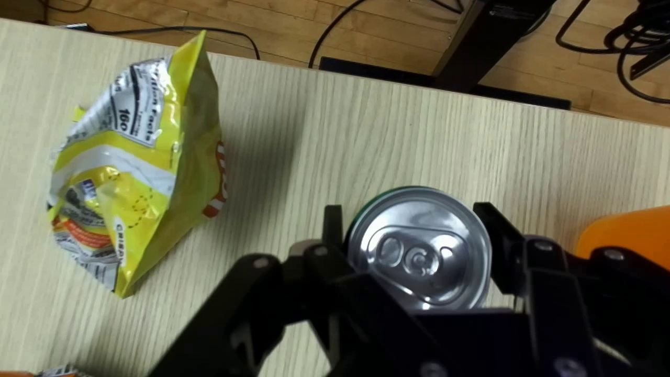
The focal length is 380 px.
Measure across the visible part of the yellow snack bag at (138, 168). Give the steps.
Actual size ~ 12.2 cm
Edge pixels: (58, 245), (218, 94)
Size in pixels = sqrt((218 - 58)**2 + (245 - 94)**2) = 220 px
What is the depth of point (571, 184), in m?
0.261
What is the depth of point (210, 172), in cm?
21.0
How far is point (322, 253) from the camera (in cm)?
12.3
